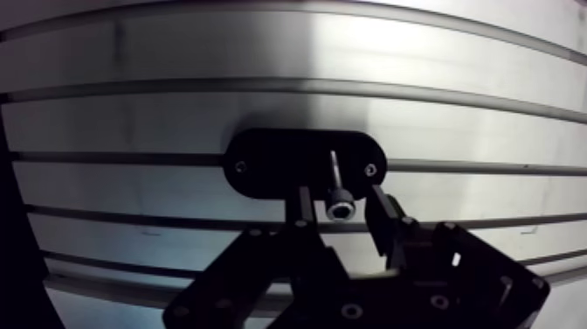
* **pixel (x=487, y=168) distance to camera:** 9 inches
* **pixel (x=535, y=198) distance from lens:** 9 inches
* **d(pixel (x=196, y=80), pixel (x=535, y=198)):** 11 inches
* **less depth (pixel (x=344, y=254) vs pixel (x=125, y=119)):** pixel (x=125, y=119)
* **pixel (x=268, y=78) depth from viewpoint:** 8 inches
